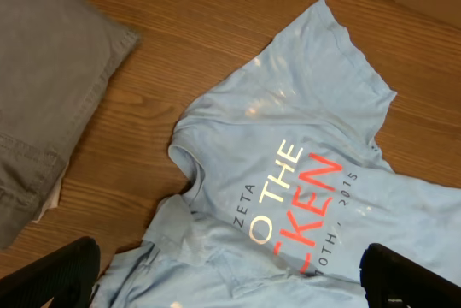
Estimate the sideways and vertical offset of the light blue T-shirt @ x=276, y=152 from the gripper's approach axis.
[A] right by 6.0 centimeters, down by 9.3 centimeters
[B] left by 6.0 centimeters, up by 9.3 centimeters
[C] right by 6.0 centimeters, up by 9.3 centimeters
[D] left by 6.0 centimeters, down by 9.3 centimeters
A
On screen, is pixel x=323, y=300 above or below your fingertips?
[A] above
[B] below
B
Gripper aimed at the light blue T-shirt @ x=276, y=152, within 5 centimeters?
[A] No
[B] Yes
A
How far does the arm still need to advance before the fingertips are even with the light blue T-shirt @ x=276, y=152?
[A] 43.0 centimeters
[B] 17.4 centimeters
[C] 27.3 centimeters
C
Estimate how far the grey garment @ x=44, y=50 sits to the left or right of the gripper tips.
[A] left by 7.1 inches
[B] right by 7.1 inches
A
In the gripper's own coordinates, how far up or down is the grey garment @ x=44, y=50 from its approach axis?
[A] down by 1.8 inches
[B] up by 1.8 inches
B
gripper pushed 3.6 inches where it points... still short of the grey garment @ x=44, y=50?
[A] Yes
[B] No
A
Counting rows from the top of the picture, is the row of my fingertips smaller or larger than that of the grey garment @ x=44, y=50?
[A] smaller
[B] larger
B
